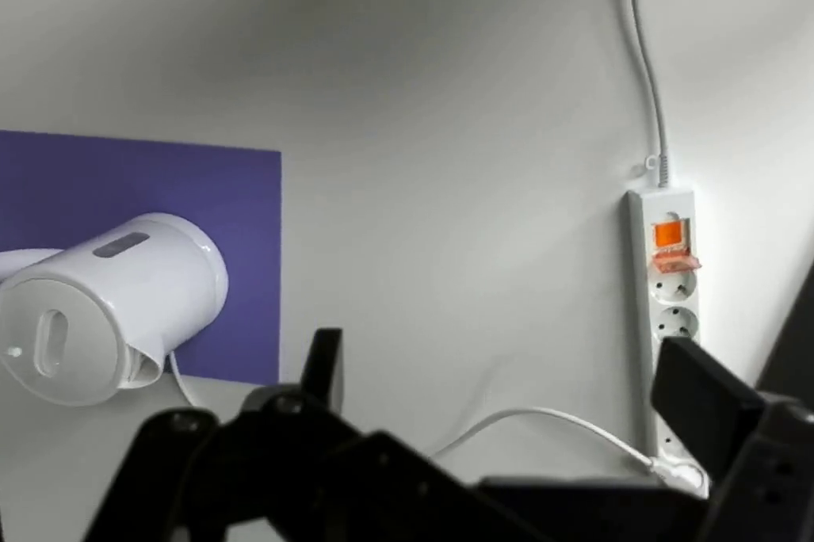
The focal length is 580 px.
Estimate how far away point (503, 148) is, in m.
0.548
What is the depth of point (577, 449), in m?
0.642
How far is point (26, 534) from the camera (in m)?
0.789
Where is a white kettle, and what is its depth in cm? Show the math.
Position in the image: (85, 310)
Endpoints: (77, 246), (115, 392)
Span in the image = √((115 − 77)² + (392 − 246)²) = 151 px
True span ≈ 13.3 cm
Distance = focal length × true span ÷ span in the image = 580 × 13.3 ÷ 151 = 51.1 cm
